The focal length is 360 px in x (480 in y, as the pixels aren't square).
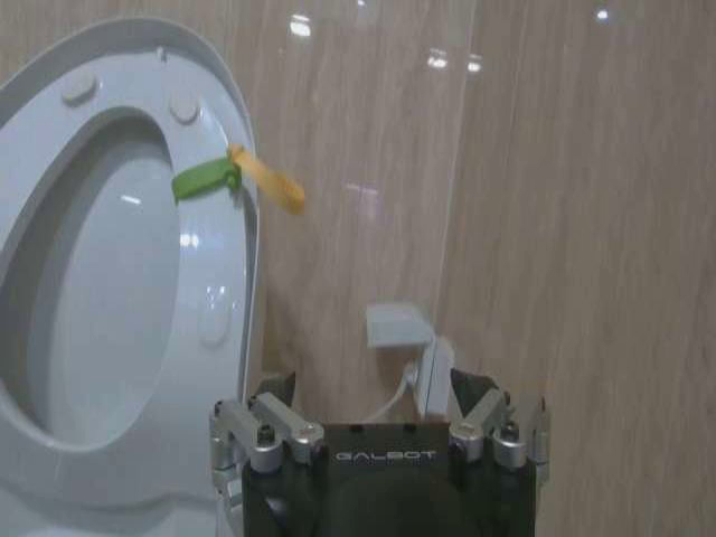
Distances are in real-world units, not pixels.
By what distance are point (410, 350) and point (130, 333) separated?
1.661 ft

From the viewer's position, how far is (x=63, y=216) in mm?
447

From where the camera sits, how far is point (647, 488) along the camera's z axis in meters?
0.231

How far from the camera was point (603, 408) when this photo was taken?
0.904 ft

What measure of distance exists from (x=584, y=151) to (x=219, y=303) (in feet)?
1.258

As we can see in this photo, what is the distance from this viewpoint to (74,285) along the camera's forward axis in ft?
1.511

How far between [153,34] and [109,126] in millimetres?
114

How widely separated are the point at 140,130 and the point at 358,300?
0.447 meters

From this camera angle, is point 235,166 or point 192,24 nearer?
point 235,166

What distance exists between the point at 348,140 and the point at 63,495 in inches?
23.70

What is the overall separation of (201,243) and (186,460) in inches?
7.11

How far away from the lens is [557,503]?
317 millimetres

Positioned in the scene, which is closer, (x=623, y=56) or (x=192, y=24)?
(x=623, y=56)

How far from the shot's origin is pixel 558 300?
348 millimetres

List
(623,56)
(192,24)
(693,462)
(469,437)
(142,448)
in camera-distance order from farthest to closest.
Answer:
(192,24) → (142,448) → (623,56) → (693,462) → (469,437)

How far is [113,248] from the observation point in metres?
0.467

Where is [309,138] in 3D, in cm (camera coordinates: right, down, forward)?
(-10.6, -20.5, 74.1)

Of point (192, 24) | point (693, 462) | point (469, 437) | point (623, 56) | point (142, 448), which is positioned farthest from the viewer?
point (192, 24)

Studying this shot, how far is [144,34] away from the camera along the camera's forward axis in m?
0.485

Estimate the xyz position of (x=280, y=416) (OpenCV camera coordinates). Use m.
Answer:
(-0.032, 0.042, 0.142)

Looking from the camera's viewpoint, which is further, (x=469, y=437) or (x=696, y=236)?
(x=696, y=236)

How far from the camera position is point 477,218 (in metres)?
0.599

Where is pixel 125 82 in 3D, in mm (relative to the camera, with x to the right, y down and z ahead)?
(-293, -177, 449)
